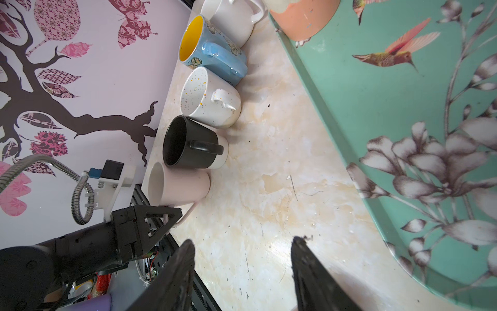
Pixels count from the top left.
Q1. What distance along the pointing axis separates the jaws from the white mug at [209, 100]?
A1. about 23.0 cm

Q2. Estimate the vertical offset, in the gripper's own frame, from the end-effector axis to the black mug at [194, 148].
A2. down: 3.9 cm

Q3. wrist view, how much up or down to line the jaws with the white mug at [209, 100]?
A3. up: 2.2 cm

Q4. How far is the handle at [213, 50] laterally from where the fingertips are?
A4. left: 4.1 cm

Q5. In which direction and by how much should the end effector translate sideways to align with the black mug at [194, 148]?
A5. left: 7.2 cm

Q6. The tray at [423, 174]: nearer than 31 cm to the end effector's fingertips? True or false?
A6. true

